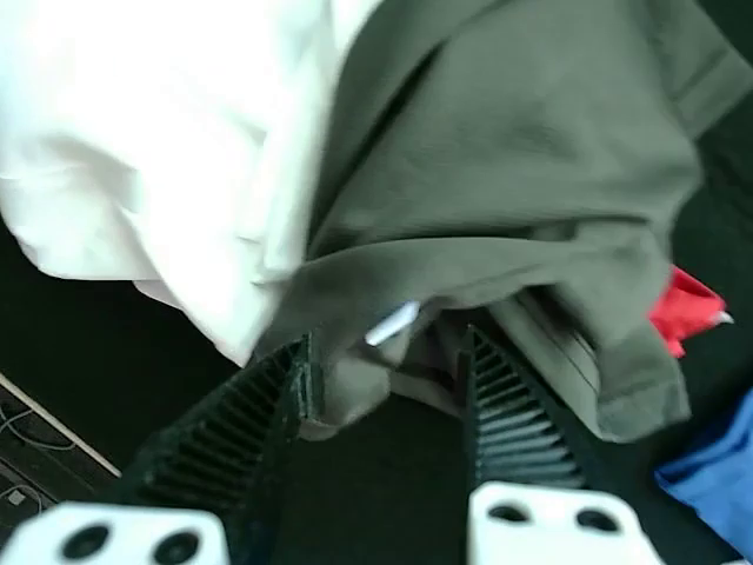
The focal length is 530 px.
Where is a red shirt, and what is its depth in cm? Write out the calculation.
Position in the image: (690, 312)
Endpoints: (656, 328), (709, 289)
Span in the image = √((709 - 656)² + (328 - 289)²) = 66 px
True span ≈ 2.7 cm
Depth = focal length × true span / span in the image = 530 × 2.7 / 66 = 21.7 cm
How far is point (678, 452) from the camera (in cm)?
24.0
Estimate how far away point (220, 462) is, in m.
0.091
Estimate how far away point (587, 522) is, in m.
0.078
